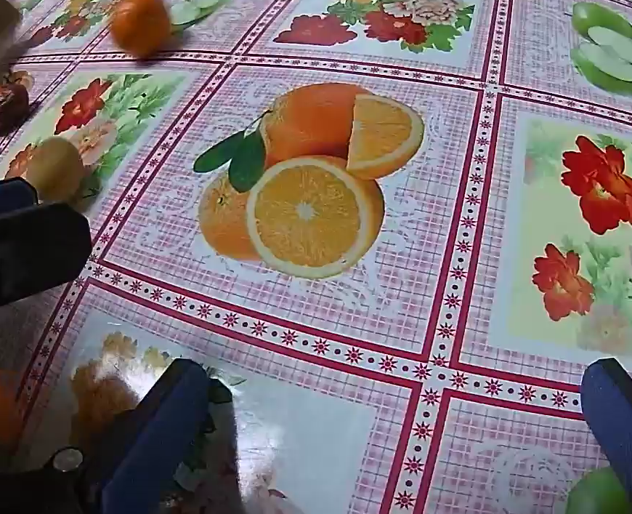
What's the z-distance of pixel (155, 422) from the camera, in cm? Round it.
approximately 9 centimetres
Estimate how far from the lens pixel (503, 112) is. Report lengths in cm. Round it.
approximately 16 centimetres
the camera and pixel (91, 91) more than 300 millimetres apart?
no
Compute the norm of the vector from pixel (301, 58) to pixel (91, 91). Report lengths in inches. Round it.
approximately 5 inches
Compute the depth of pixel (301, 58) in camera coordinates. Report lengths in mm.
approximately 196 millimetres
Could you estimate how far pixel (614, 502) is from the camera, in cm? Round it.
approximately 8 centimetres
